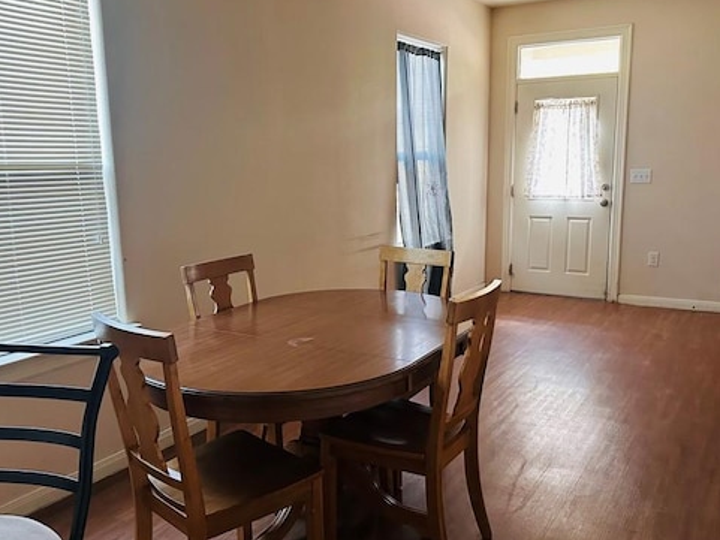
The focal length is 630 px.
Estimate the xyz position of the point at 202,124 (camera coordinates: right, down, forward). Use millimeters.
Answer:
(-762, -703, 3022)

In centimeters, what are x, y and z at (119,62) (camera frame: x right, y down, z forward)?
(-101, -88, 262)

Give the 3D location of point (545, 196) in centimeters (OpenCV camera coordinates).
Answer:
(175, -69, 592)

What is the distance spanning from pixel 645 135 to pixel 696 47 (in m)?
0.77

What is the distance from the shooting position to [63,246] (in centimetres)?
250

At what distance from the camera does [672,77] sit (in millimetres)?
5243

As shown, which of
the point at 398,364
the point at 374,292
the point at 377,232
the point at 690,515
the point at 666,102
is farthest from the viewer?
the point at 666,102

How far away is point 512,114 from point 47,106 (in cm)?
451

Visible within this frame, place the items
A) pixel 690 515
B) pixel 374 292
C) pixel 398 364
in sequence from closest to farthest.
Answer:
pixel 398 364 → pixel 690 515 → pixel 374 292

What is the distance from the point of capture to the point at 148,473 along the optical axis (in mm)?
1724

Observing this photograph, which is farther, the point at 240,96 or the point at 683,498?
the point at 240,96

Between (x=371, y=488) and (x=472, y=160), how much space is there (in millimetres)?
4208

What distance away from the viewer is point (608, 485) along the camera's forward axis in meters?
2.57

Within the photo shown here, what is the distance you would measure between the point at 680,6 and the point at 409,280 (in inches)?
154

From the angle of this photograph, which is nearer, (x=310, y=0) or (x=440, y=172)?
(x=310, y=0)

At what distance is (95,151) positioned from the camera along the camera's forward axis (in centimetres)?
259

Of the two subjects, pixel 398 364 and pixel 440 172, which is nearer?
pixel 398 364

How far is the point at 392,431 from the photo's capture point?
204 cm

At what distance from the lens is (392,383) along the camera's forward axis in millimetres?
1773

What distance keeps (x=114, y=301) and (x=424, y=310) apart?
134 centimetres

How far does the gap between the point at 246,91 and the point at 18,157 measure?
4.13ft

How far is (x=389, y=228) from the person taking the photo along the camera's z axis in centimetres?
458

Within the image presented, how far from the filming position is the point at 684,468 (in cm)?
270
